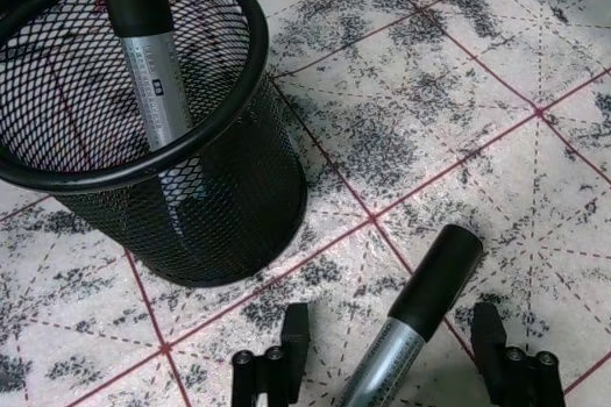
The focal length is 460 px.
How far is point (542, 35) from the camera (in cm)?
25.8
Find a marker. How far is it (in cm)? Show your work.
Location: (431, 293)
Edges: (389, 316), (427, 341)
Apparent span = sqrt((427 - 389)^2 + (341 - 316)^2) = 45 px
Physical span ≈ 1.7 cm
Distance from the camera = focal length * physical span / apparent span = 460 * 1.7 / 45 = 17.4 cm
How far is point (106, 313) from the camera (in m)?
0.19
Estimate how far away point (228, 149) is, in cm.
13.5
